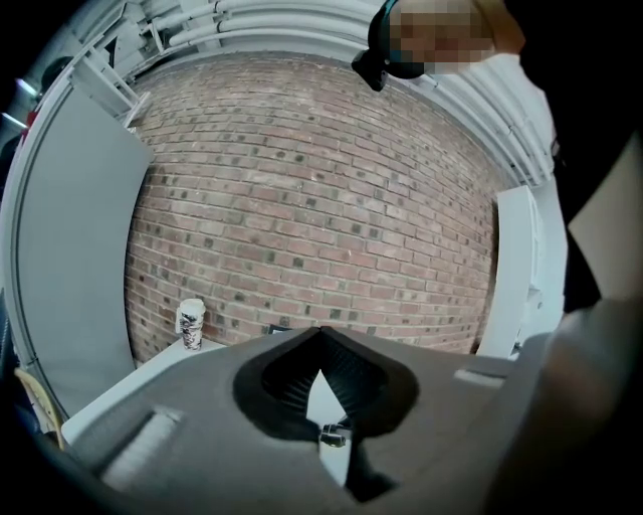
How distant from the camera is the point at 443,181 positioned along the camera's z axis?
2.187ft

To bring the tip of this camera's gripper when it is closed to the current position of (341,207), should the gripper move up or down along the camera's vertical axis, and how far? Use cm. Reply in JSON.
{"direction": "up", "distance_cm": 23.2}

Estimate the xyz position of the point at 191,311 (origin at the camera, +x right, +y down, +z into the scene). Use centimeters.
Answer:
(-43.0, 19.6, 39.7)

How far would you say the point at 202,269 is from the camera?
1.655ft

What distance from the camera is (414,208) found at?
63.0 cm

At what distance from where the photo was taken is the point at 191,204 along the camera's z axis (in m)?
0.495

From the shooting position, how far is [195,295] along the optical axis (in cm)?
49.8

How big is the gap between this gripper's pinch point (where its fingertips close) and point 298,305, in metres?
0.478

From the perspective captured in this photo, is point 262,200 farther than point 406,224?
No

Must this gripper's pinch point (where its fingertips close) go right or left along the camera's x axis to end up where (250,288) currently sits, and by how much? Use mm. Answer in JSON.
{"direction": "left", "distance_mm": 268}

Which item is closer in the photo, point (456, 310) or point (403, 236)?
point (403, 236)

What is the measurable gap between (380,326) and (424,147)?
98.3 cm

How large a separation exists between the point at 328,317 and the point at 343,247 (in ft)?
0.924

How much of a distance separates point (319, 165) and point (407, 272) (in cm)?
59.6

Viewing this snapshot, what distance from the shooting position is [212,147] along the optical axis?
1.650ft

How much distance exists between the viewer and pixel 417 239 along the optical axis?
2.071 feet

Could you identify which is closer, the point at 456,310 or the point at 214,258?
the point at 214,258

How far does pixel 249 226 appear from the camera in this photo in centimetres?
53.2

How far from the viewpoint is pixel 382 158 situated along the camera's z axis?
24.01 inches

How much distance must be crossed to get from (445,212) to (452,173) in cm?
30.1

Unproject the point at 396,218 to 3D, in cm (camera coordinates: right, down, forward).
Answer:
(33.6, -15.0, 61.5)

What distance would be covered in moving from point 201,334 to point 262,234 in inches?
17.33

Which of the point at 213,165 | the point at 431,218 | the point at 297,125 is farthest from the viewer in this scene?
the point at 431,218

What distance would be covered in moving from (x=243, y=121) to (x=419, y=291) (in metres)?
1.148

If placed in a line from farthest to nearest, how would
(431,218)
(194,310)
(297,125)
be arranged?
(431,218) > (297,125) > (194,310)

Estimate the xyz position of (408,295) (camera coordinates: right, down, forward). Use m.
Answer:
(0.407, 0.195, 0.624)

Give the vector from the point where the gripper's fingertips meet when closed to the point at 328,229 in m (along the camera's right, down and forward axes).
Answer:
(0.023, -0.142, 0.463)
